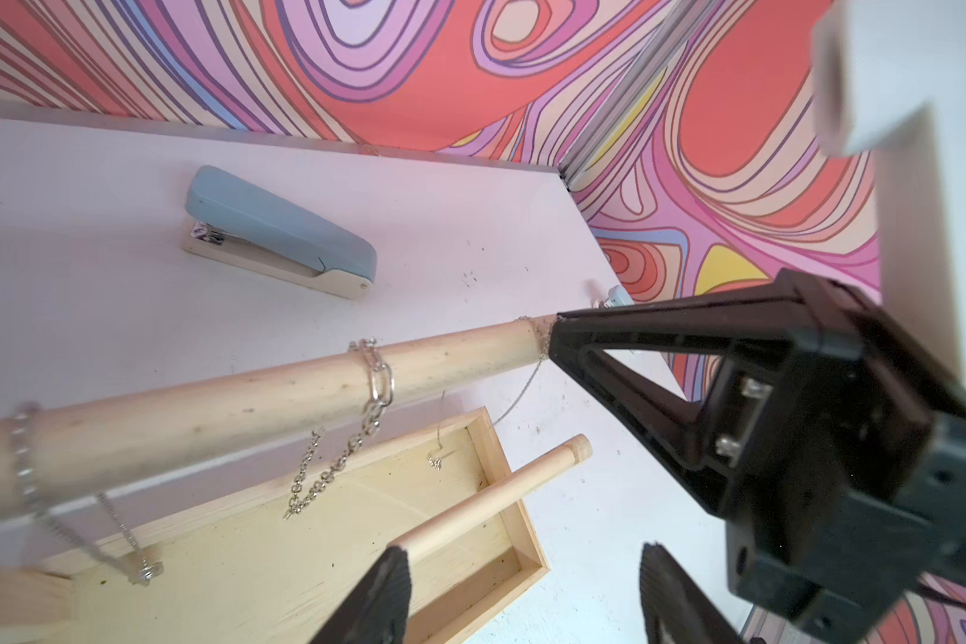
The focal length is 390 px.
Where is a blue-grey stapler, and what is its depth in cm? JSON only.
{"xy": [281, 235], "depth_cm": 33.0}
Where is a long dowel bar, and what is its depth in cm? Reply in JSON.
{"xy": [201, 414], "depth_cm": 8.8}
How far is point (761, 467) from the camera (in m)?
0.125
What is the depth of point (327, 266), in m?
0.360
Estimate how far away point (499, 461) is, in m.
0.375
